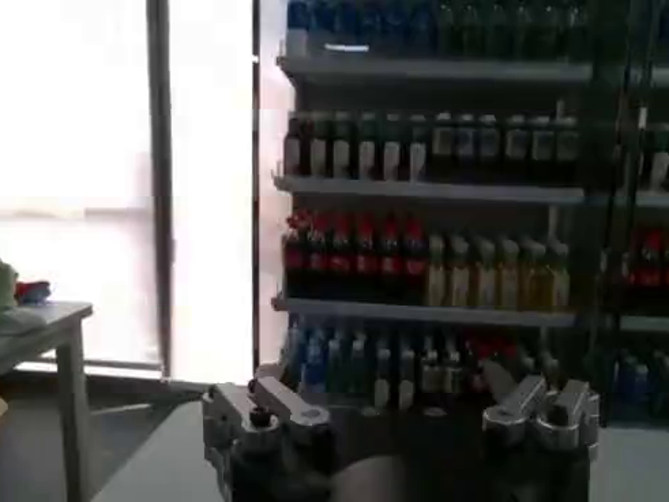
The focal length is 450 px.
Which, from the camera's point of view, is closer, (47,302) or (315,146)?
(47,302)

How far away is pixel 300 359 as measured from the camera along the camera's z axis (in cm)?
139.6

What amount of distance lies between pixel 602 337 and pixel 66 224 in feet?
7.35

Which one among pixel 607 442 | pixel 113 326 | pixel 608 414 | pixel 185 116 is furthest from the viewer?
pixel 113 326

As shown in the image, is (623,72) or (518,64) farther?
(518,64)

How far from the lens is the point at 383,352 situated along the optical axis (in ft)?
4.44

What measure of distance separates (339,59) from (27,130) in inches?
63.83

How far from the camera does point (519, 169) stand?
4.195ft

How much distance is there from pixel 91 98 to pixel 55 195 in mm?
478

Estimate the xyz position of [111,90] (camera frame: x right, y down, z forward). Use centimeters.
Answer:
(-97.2, -69.9, 204.1)

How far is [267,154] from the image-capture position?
1455mm

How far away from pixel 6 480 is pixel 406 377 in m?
1.47

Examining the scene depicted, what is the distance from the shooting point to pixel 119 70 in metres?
2.02

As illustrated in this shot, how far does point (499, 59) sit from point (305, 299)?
90.8 cm

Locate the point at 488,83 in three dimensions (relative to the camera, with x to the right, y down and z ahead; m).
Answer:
(0.469, -0.507, 1.339)

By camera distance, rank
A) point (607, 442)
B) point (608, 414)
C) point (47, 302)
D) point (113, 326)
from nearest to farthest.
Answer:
point (607, 442), point (47, 302), point (608, 414), point (113, 326)

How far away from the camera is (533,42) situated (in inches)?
49.63

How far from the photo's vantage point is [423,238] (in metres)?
1.34

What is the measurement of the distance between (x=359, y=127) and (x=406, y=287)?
492 millimetres

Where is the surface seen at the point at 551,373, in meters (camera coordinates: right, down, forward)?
(0.640, 0.360, 1.274)

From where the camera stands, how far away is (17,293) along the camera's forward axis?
1064 mm

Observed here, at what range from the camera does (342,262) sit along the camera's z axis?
1.33 m

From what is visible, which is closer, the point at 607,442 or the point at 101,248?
the point at 607,442
